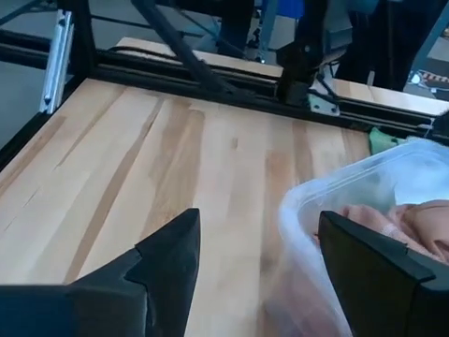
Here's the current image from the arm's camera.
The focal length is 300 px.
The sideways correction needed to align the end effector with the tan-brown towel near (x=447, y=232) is 14.5 cm to the right.
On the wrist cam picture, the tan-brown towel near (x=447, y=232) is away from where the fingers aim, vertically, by 6.2 cm down.
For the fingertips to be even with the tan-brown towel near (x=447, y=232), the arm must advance 9.3 cm.
